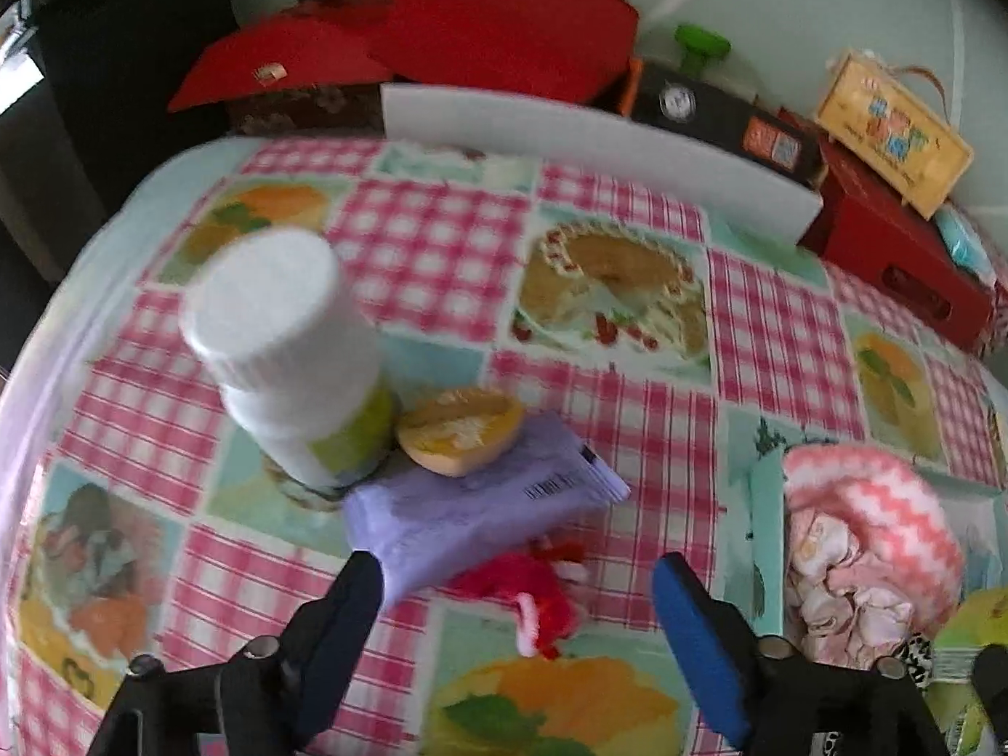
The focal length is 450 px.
If fog creeps into the image from the top edge, which of the purple packet at (472, 499) or the white-capped bottle at (291, 358) is swallowed first?

the white-capped bottle

Suppose the image is mirrored so that its left and right trade places. Is the pink zigzag knit then on the right or left side?

left

For someone opposite the camera, to bring the orange half-fruit toy closer to the white-capped bottle at (291, 358), should I say move it to your right or left?

right

By the rule that equal-sized things look smaller with distance, which of two equal-sized objects at these positions would seem largest, the white-capped bottle at (291, 358) or the purple packet at (472, 499)?

the white-capped bottle

Swiping on a touchscreen showing this image from the white-capped bottle at (291, 358) straight over to the pink zigzag knit, would the swipe go right or left?

right

Comparing closeness to the camera, which of these claims is accurate: the white-capped bottle at (291, 358) is nearer or the orange half-fruit toy is nearer?

the white-capped bottle is nearer

